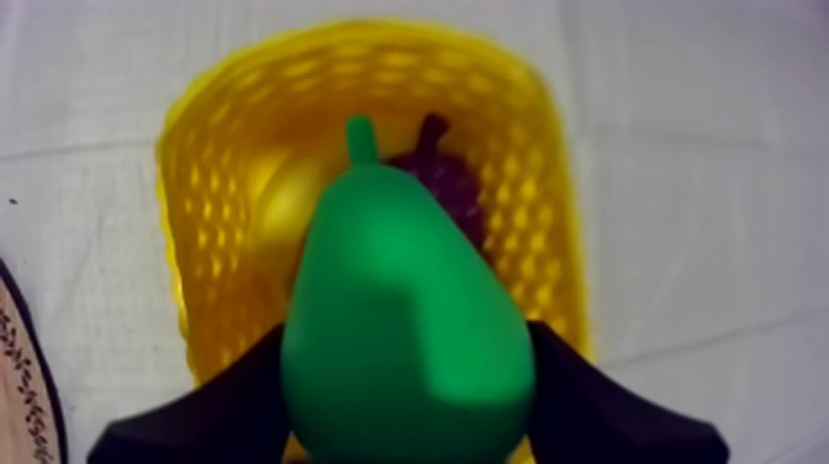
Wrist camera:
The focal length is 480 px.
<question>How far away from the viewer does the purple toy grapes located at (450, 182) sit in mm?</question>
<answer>249 millimetres</answer>
